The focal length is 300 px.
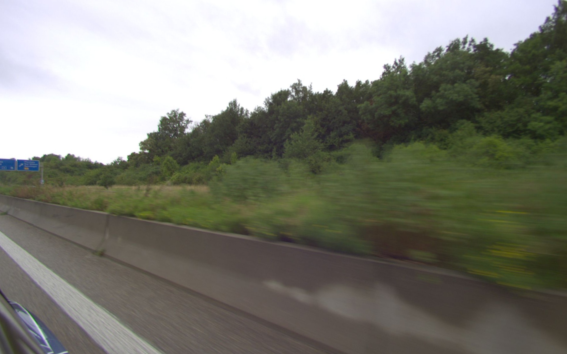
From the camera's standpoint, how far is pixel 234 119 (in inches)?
2660

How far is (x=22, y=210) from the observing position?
12230 mm

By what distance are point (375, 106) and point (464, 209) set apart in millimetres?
1094

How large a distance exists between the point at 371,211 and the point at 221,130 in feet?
213

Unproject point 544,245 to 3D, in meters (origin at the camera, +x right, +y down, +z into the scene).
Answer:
(1.60, 0.41, 1.90)

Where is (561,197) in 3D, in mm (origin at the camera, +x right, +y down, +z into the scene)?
(1962, 139, 2176)

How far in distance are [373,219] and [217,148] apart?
6302 centimetres

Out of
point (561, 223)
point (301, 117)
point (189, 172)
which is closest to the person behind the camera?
point (561, 223)

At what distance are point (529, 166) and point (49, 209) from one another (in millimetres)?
30489

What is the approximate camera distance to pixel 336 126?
46567 mm

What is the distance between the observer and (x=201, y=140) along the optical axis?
70.9m

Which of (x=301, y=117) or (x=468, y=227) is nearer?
(x=468, y=227)

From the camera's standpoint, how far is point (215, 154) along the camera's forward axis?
6566 cm

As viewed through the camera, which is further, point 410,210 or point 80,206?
point 80,206

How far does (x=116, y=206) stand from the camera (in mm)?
7140

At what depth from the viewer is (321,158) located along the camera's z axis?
3947 centimetres

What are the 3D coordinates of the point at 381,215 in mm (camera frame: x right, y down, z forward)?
(909, 352, 2846)

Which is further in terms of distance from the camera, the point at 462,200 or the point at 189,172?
the point at 189,172

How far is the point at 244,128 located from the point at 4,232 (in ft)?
171

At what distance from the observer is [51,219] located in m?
8.98

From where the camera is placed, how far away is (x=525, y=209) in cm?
206

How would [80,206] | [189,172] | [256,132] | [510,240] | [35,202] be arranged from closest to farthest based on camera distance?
[510,240] < [80,206] < [35,202] < [189,172] < [256,132]

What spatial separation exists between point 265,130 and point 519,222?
56.0 metres
